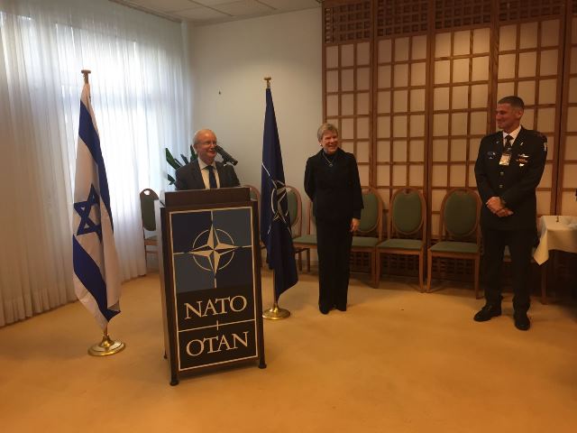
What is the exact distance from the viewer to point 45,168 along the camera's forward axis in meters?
4.48

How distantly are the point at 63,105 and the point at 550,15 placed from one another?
4.52 m

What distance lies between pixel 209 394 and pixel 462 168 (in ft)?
11.3

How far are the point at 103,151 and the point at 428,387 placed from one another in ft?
12.5

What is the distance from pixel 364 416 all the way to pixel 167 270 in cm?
139

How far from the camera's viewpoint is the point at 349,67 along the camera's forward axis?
5.48 metres

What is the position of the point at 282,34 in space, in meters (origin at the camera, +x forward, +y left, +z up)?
(5.84, 0.07, 2.10)

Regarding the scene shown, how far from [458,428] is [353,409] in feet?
1.81

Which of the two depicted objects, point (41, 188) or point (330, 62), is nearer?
point (41, 188)

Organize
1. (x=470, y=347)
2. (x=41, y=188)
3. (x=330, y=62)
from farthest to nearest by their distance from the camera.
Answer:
(x=330, y=62) > (x=41, y=188) > (x=470, y=347)

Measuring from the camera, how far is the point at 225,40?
6.18 m

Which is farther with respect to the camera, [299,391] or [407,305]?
[407,305]

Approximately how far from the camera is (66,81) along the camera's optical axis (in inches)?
185

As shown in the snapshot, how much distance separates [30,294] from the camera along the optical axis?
443cm

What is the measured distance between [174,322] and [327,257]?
162 centimetres

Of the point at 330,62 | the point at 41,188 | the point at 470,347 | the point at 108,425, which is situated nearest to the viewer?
the point at 108,425

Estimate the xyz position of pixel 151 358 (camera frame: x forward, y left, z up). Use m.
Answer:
(3.57, 0.97, -1.00)

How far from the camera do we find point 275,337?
12.6ft

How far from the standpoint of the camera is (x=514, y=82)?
4805 millimetres

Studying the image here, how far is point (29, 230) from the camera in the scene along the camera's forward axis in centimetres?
439

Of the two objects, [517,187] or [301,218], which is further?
[301,218]

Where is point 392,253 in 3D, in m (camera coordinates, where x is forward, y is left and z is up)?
(4.96, -1.02, -0.36)

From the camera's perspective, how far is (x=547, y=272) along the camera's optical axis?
188 inches
